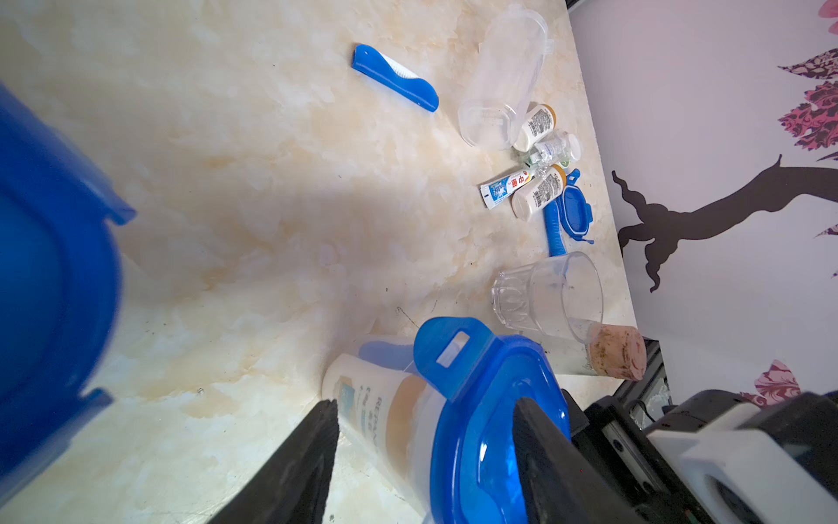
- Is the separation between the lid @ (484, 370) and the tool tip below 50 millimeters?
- yes
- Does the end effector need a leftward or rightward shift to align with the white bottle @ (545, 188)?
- Right!
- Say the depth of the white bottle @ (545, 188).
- Close to 400 millimeters.
